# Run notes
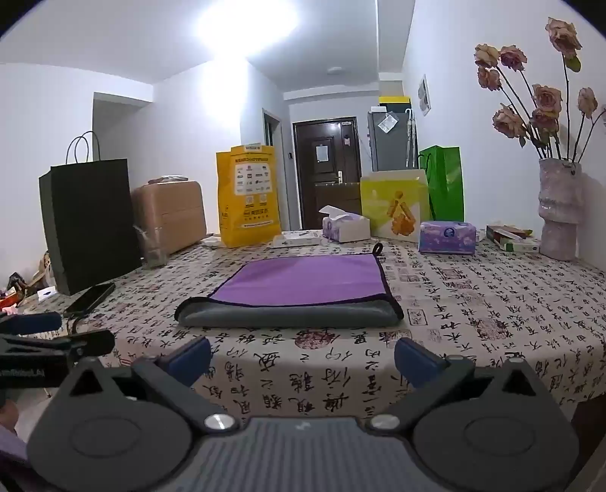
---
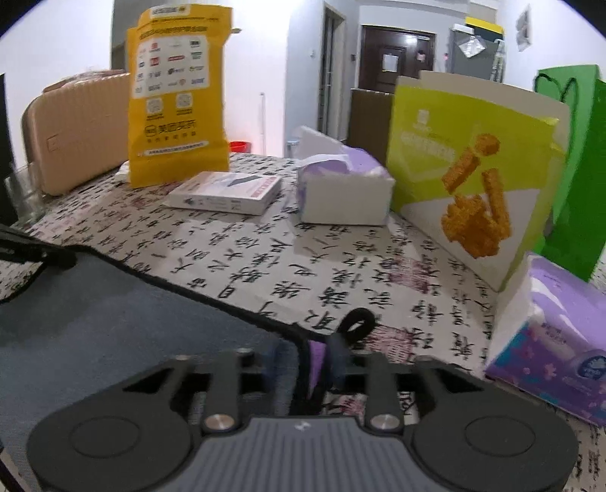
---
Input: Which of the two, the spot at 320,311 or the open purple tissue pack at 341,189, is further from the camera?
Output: open purple tissue pack at 341,189
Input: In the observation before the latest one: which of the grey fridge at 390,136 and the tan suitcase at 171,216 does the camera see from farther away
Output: grey fridge
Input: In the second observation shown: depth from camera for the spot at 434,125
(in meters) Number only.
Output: 0.25
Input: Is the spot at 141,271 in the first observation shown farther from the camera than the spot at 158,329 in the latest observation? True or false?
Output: true
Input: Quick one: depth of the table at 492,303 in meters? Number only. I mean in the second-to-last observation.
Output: 0.33
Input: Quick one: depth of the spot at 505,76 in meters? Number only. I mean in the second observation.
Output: 1.56
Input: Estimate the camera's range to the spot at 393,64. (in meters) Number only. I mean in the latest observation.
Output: 3.31
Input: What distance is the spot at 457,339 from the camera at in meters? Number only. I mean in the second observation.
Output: 0.18
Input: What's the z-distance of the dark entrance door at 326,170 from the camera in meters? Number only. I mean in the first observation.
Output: 4.91
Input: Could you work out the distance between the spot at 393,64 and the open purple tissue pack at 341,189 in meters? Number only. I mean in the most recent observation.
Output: 4.55
